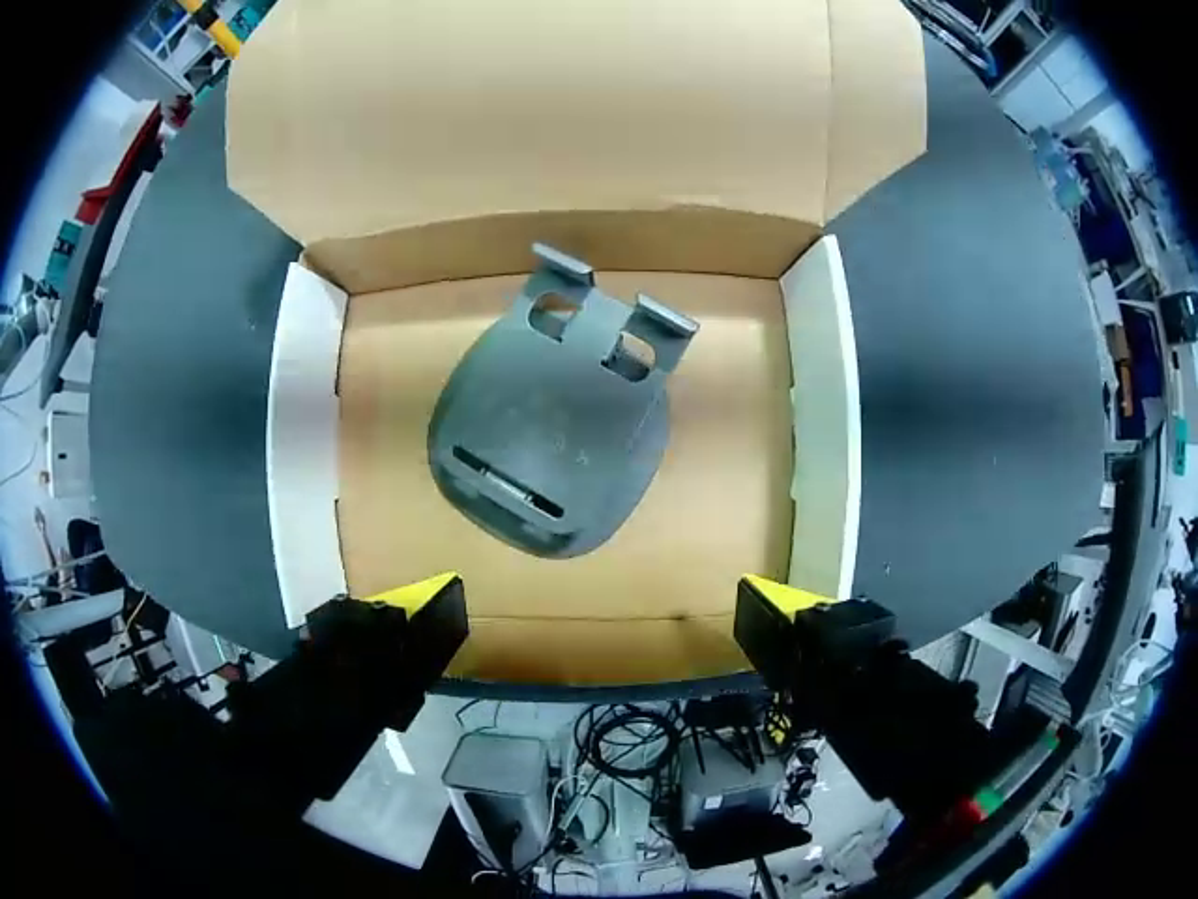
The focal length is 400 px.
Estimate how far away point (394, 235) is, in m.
0.110
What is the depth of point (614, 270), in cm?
14.0
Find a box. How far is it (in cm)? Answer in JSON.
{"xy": [306, 441], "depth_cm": 12.6}
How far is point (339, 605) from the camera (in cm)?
6.8
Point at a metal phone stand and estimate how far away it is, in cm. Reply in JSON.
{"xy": [549, 441], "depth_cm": 12.3}
